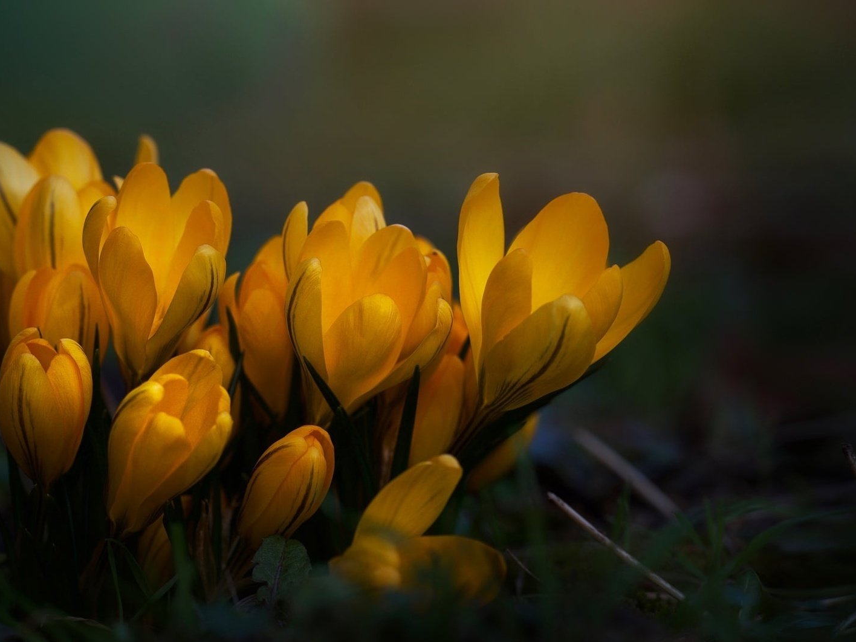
[INFO] the open crocus bloom seen at column 544, row 298 grip opening: 3cm
[INFO] camera range to the open crocus bloom seen at column 544, row 298: 19cm
[INFO] the open crocus bloom seen at column 544, row 298 overall length: 4cm
[INFO] measured depth of the thin stick on ground seen at column 615, row 546: 19cm
